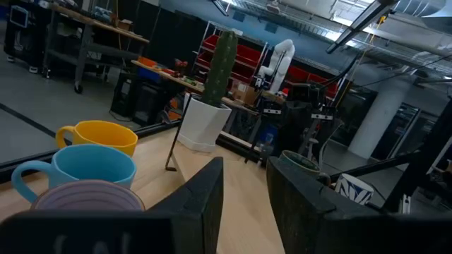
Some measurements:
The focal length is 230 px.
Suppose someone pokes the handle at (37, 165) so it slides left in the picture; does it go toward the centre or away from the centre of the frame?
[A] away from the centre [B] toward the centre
A
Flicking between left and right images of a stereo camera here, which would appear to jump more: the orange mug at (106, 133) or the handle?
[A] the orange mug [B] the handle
B
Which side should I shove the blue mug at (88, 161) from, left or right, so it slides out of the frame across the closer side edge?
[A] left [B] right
B
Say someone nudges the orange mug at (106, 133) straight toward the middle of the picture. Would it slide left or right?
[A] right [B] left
A
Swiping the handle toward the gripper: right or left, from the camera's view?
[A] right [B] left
A
